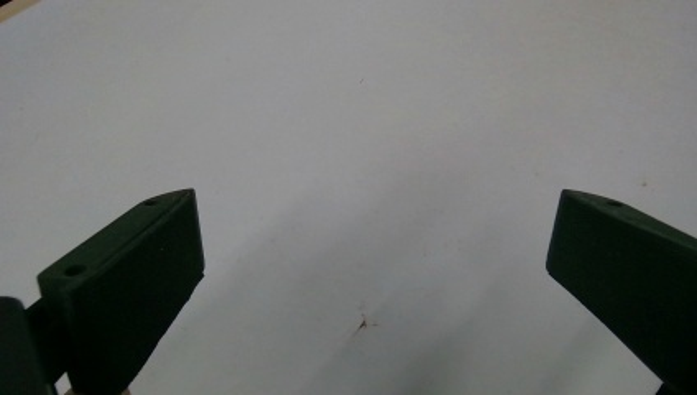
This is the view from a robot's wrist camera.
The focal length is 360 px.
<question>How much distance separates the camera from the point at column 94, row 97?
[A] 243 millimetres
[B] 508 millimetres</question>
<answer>A</answer>
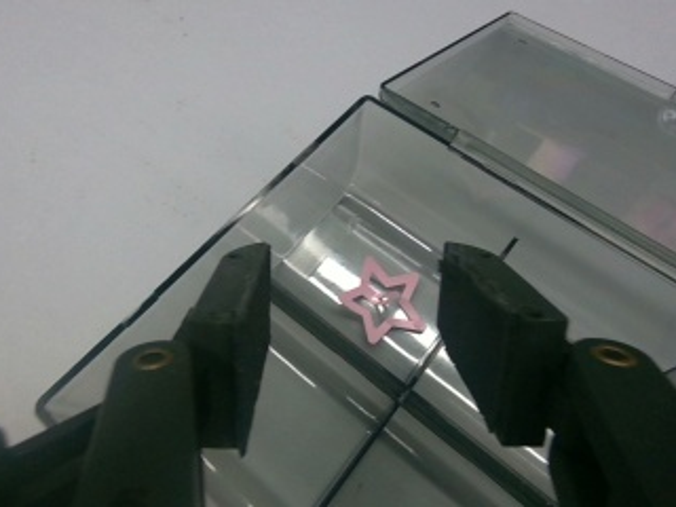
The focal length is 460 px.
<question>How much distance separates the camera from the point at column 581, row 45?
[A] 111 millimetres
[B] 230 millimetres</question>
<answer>B</answer>
